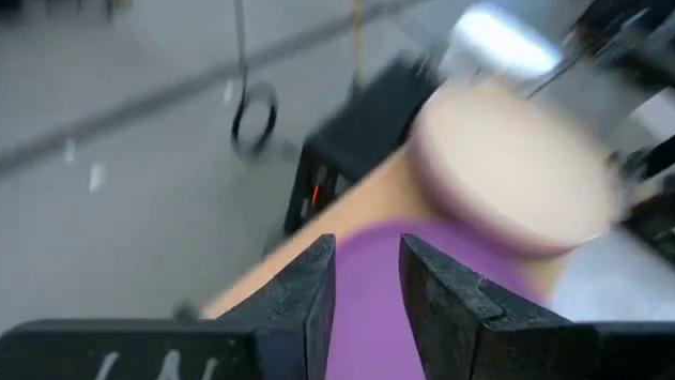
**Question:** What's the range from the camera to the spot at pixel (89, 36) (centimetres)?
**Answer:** Roughly 155.6 cm from the viewpoint.

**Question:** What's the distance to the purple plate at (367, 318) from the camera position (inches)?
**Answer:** It's 10.0 in away.

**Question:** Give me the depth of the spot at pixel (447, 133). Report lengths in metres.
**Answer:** It's 0.312 m away.

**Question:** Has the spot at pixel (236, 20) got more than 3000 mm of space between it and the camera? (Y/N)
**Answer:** N

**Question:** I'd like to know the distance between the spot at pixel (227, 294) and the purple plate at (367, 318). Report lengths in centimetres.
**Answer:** Around 10.2 cm, point to point.

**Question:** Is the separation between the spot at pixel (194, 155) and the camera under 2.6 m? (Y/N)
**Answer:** Y

